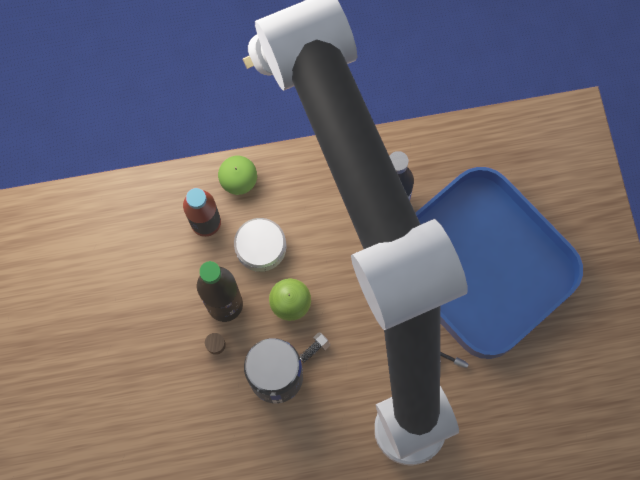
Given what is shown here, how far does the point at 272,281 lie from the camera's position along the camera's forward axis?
1.81 m

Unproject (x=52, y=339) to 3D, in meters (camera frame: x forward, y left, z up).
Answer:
(1.794, 0.437, -0.163)

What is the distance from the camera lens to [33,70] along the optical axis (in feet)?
9.19

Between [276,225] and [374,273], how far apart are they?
0.72 m

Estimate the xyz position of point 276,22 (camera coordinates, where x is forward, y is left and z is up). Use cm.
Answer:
(124.8, 4.9, 24.7)

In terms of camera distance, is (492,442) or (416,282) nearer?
(416,282)

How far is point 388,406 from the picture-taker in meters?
1.57

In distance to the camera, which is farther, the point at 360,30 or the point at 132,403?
the point at 360,30

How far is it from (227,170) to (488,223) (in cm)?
44.3

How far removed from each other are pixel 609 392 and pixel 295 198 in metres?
0.60

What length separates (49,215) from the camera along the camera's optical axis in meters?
1.85

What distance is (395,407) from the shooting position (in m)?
1.49

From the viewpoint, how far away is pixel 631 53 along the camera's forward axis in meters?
2.79

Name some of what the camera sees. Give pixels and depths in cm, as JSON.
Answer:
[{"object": "bottle", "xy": [219, 292], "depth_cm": 164.0}, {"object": "jar", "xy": [274, 370], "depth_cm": 164.8}]

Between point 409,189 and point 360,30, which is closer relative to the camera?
point 409,189

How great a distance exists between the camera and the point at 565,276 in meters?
1.81

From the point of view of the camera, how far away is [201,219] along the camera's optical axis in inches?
68.58

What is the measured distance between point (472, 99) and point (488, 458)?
1251mm
